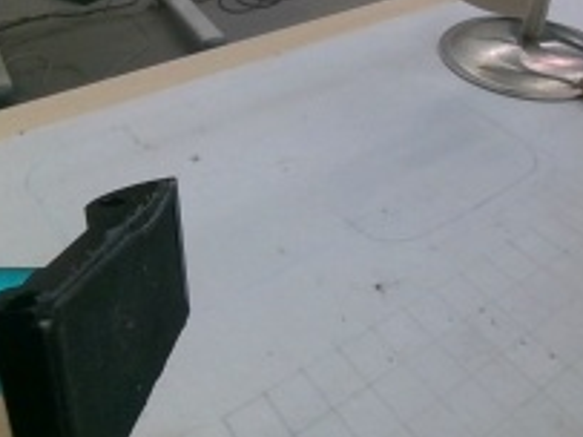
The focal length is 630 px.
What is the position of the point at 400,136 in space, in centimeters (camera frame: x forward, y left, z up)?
(41.5, -7.4, 5.6)

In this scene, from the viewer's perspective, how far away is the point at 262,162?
0.399 meters

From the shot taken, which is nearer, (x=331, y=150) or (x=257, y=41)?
(x=331, y=150)

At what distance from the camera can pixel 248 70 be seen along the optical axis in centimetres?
49.0

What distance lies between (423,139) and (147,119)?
0.190 metres

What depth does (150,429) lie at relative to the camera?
0.872ft

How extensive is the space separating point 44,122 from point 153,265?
15.34 inches

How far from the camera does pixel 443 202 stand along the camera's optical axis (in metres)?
0.363

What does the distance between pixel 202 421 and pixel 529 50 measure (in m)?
0.387

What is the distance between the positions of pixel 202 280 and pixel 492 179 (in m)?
0.185

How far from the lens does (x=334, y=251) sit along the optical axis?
1.103 feet

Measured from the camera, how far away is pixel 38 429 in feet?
0.231

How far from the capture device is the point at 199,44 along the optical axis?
5.954 feet

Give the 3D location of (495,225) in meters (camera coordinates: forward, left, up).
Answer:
(0.345, -0.116, -0.004)

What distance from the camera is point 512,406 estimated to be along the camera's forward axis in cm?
26.2

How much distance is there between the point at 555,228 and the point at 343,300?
0.133 metres

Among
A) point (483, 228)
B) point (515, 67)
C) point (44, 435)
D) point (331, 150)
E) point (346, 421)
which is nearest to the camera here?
point (44, 435)

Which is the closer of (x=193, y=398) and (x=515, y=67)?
(x=193, y=398)

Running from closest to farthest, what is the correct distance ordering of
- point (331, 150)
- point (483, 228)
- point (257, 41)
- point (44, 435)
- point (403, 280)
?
point (44, 435) < point (403, 280) < point (483, 228) < point (331, 150) < point (257, 41)

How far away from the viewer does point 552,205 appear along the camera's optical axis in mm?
355

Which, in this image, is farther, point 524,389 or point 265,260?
point 265,260

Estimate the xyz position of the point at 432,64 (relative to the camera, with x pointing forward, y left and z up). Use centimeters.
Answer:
(49.0, -11.4, 12.5)

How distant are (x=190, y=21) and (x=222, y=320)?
1.706 metres
